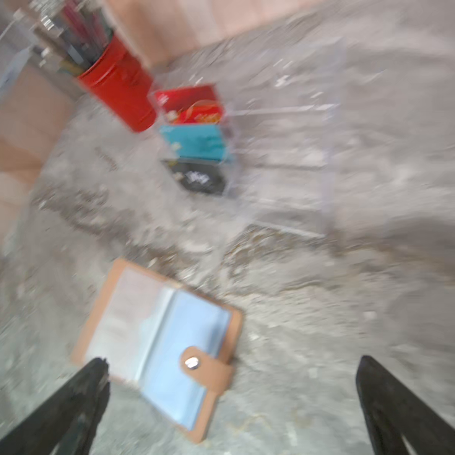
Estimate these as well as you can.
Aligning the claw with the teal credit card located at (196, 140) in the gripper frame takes 4.4 centimetres left and 4.0 centimetres up.
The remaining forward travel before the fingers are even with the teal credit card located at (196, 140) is 22.7 centimetres.
